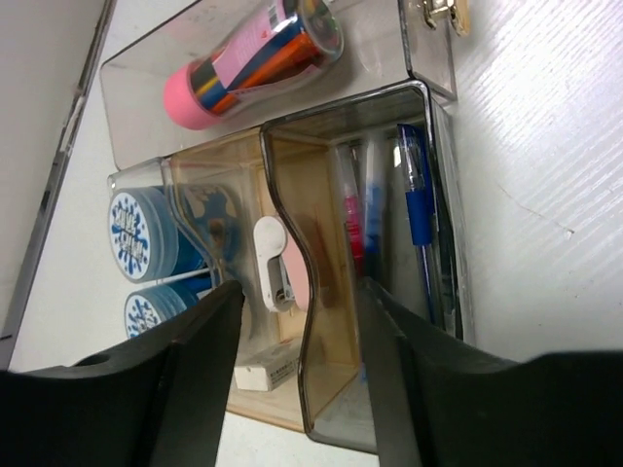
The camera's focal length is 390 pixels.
**Question:** The pink-capped tube at (255, 60) sideways from the fingers: how far (centimetres)?
**Answer:** Left 2.6 centimetres.

**Question:** How much more forward travel do the fingers need to be level with the pink-capped tube at (255, 60) (centimetres)?
**Answer:** Around 12.7 centimetres.

**Question:** Going 3 centimetres along the direction the fingers point: short of the blue pen at (417, 209) still?
**Answer:** Yes.

**Question:** Are you pointing at the blue pen at (417, 209) closely enough that the miss is under 4.2 centimetres?
**Answer:** No.

